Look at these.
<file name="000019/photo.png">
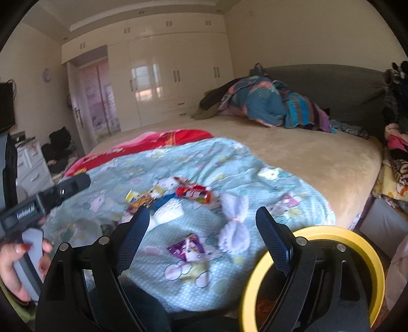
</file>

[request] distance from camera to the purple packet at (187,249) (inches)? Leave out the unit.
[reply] 10.2
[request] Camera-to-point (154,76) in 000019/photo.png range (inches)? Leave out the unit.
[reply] 93.4
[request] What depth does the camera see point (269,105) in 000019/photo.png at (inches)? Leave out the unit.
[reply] 38.6
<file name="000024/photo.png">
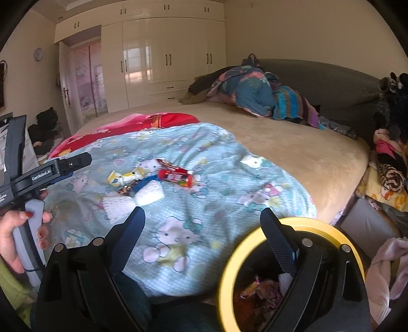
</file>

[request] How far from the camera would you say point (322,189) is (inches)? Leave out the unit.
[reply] 14.8
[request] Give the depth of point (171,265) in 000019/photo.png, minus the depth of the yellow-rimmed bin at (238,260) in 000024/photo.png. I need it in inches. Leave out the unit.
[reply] 1.4
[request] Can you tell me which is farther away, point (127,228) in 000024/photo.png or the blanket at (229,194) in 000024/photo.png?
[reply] blanket at (229,194) in 000024/photo.png
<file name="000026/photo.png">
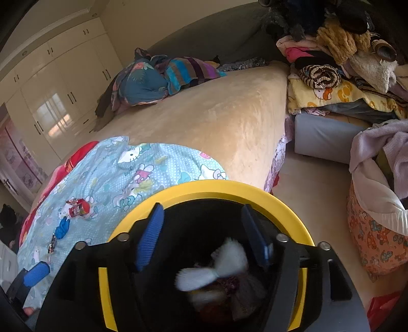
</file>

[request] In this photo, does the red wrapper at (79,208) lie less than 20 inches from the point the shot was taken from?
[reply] yes
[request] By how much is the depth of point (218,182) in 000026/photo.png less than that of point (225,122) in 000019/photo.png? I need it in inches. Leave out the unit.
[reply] 44.7
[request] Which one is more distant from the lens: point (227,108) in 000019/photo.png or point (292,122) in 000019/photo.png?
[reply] point (227,108) in 000019/photo.png
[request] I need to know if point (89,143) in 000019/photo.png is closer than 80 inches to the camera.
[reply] no
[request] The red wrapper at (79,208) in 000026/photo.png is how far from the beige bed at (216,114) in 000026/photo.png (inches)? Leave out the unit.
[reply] 19.0
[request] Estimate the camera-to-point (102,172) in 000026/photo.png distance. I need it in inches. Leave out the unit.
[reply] 15.8
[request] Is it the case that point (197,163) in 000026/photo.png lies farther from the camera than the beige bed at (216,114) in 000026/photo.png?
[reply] no
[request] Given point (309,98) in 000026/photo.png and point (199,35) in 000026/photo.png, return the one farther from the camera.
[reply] point (199,35) in 000026/photo.png
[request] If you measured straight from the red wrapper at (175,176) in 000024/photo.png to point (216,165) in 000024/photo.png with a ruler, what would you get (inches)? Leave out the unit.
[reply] 4.6
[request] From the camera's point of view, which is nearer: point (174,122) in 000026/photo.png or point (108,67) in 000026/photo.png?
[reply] point (174,122) in 000026/photo.png
